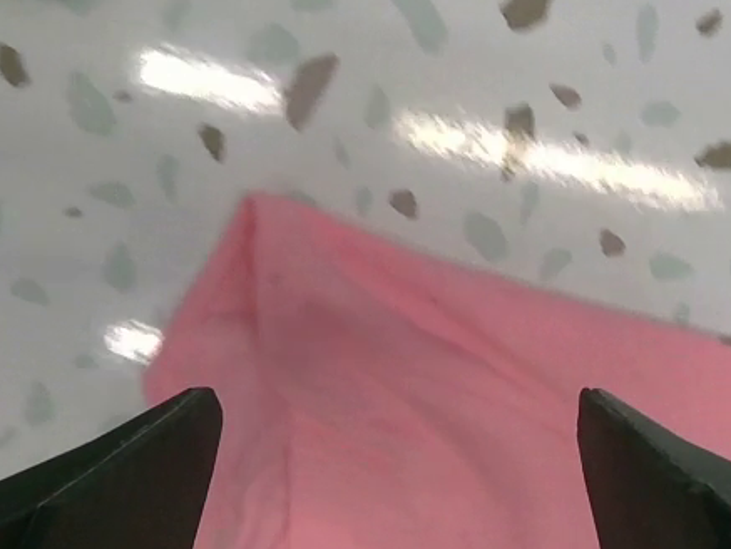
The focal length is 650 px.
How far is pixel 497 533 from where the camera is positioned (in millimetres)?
252

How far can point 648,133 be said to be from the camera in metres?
0.228

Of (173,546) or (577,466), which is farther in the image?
(577,466)

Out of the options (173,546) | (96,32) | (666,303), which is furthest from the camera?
(666,303)

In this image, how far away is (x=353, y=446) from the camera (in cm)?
24.4

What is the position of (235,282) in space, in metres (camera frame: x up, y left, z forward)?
(-0.003, 0.045, 0.233)

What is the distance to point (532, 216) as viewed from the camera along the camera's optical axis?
0.763 ft

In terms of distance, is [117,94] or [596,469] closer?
[596,469]

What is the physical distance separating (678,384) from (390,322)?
0.117m

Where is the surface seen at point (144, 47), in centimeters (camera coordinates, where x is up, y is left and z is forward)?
(7.3, 7.1, 22.0)

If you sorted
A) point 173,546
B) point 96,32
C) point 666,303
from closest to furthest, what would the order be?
point 173,546 → point 96,32 → point 666,303

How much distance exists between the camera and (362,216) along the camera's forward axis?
9.09 inches

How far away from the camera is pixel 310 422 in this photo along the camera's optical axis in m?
0.242

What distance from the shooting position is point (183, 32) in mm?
219

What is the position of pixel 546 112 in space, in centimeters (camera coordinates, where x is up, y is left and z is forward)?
(5.7, -6.4, 22.6)

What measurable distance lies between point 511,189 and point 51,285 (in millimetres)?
162

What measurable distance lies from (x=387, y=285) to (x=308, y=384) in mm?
46

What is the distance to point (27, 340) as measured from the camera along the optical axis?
23.5 centimetres

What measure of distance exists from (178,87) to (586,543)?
229mm

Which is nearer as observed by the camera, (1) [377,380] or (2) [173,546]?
(2) [173,546]

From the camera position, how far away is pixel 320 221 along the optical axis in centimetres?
23.1

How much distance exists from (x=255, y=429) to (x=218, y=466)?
0.065 ft

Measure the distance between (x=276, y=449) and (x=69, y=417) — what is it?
7.3cm
